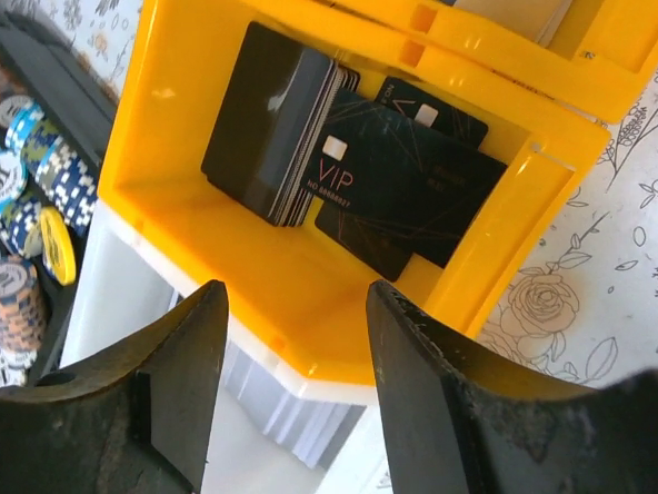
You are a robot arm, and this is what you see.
How far is the yellow bin at (296, 279) from my fingertips?
[a] 1.5 centimeters
[b] 14.5 centimeters
[c] 6.8 centimeters
[d] 3.2 centimeters
-> c
